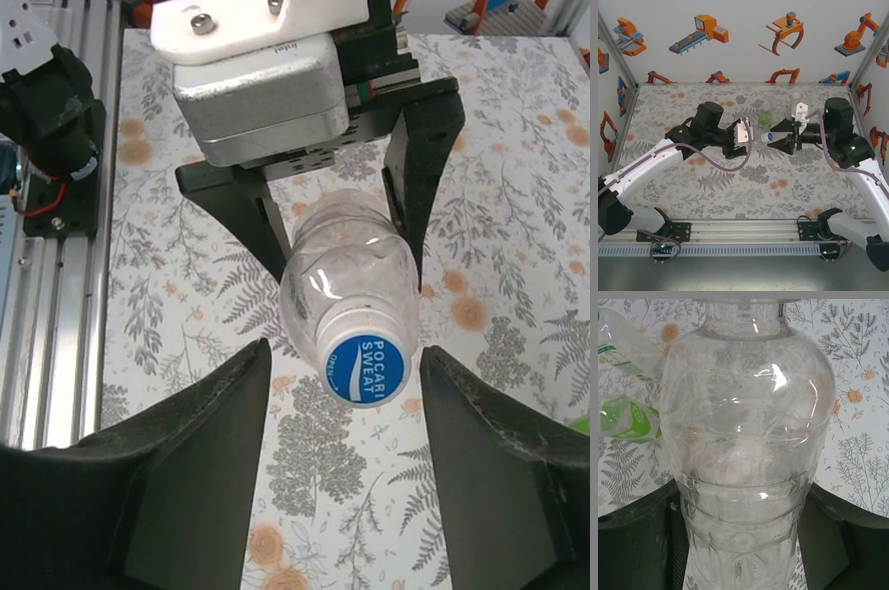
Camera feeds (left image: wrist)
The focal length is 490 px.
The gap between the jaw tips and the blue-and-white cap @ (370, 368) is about 0.9 cm.
